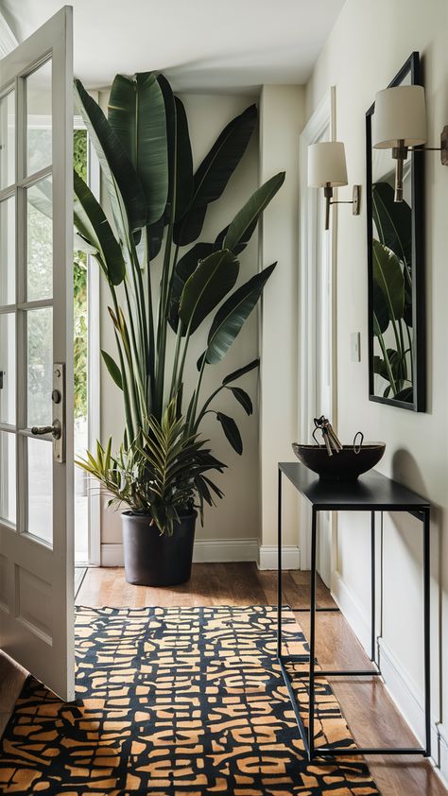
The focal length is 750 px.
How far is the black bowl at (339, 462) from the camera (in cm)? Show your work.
Endpoints: (293, 451), (384, 452)
Physical span ≈ 29.9 cm
Span in the image = √((384 - 293)² + (452 - 451)²) = 91 px
Distance from the camera = focal length · physical span / span in the image = 750 · 29.9 / 91 = 246.4 cm
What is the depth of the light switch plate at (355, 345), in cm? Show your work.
Endpoints: (355, 332), (356, 362)
Physical span ≈ 12.7 cm
Span in the image = √((356 - 355)² + (362 - 332)²) = 30 px
Distance from the camera = focal length · physical span / span in the image = 750 · 12.7 / 30 = 317.5 cm
